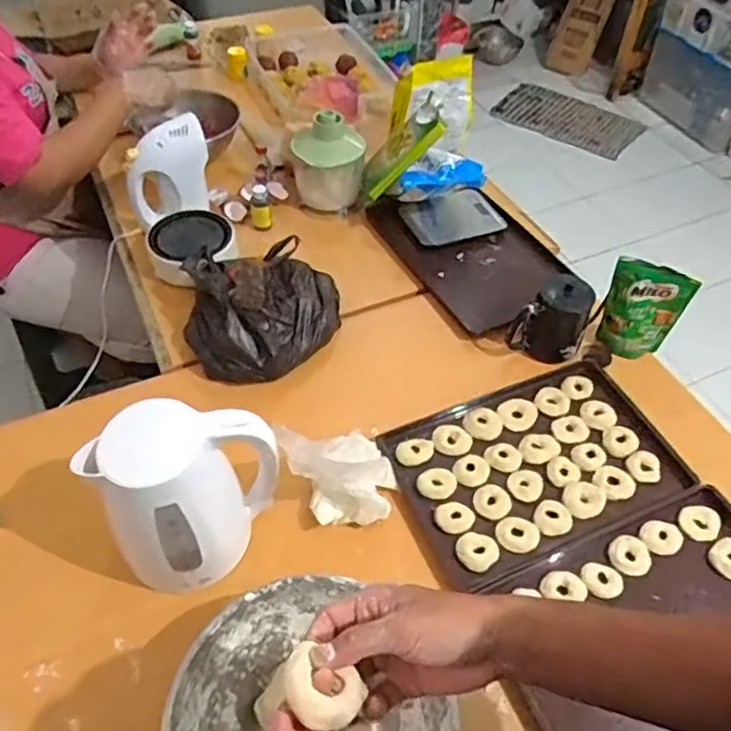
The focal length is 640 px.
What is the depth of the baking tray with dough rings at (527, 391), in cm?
86.7
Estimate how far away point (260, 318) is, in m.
0.913
